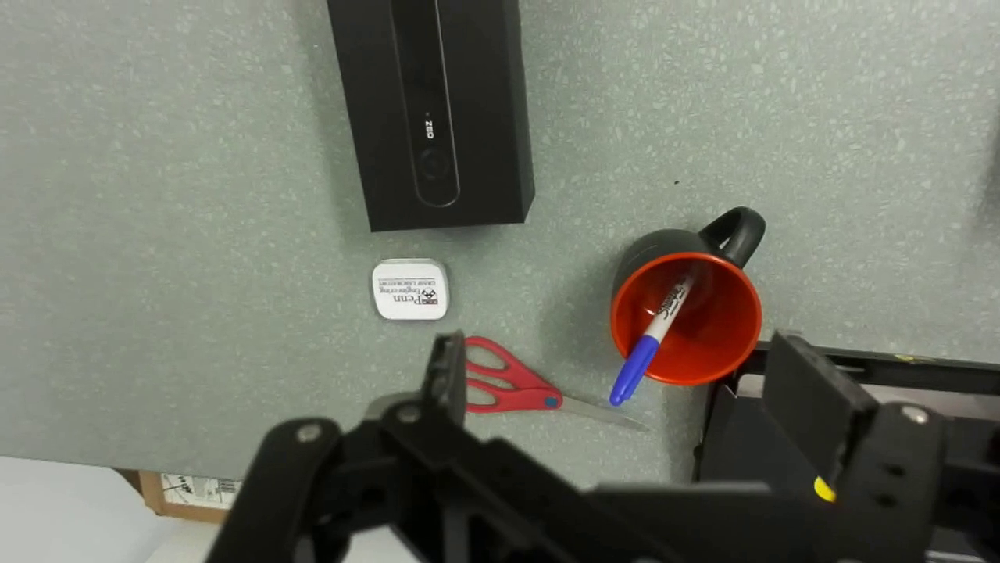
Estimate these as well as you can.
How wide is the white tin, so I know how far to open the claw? roughly 6.3 centimetres
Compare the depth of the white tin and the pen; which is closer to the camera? the pen
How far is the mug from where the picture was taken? roughly 38.3 centimetres
